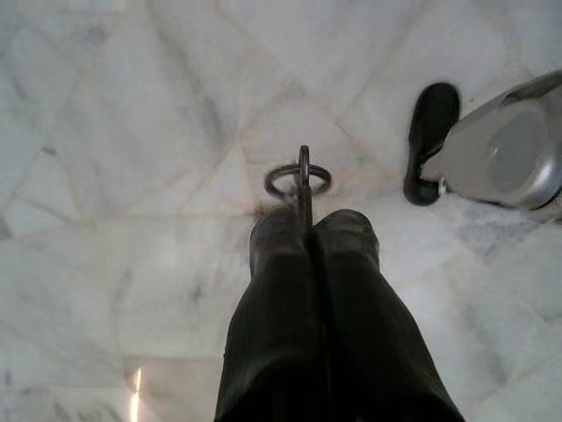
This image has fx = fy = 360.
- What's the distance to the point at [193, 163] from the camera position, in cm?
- about 68.0 centimetres
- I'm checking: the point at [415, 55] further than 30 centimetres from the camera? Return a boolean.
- true
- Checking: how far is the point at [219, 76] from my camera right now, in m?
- about 0.634 metres
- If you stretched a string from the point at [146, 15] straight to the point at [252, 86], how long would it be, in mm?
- about 232 millimetres
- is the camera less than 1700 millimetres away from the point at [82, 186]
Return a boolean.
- true
